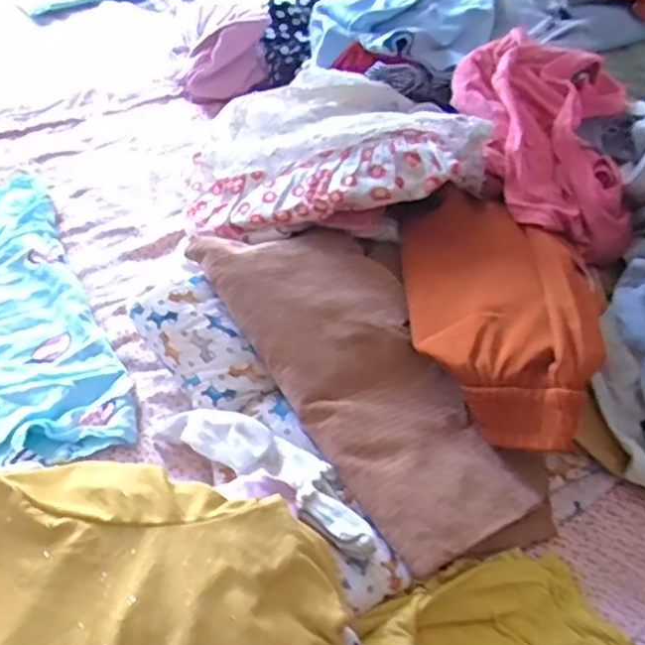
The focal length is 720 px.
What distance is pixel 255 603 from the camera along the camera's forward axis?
1.273 ft

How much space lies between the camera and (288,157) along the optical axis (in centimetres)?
67.8

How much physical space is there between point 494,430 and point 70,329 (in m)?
0.401

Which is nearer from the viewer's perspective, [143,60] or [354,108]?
[354,108]

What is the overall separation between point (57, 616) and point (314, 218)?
39.3 centimetres

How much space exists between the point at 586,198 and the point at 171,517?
0.476m

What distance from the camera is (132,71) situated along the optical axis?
1.049m

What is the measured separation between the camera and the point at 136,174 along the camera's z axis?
89.8 centimetres

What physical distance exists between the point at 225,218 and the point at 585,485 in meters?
0.399

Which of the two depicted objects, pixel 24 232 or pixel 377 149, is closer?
pixel 377 149

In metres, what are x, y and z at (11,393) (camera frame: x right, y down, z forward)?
(-0.270, 0.062, 0.620)

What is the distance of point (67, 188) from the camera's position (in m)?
0.869

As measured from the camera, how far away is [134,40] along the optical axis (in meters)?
1.109

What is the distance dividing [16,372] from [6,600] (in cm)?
29.8

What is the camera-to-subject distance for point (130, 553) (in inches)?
15.98

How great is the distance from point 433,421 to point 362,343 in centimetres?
8.6

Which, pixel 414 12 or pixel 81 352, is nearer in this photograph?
pixel 81 352

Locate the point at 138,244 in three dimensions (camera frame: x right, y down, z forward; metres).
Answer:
(-0.208, -0.088, 0.814)

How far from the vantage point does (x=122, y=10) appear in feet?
3.983

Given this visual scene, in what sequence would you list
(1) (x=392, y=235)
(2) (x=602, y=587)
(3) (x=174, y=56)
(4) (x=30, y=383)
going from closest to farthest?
(2) (x=602, y=587) < (4) (x=30, y=383) < (1) (x=392, y=235) < (3) (x=174, y=56)

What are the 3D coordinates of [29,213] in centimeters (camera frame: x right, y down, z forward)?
(-32.3, -11.9, 79.3)

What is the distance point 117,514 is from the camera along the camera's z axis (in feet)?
1.379

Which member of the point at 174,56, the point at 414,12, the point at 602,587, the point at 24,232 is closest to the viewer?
the point at 602,587
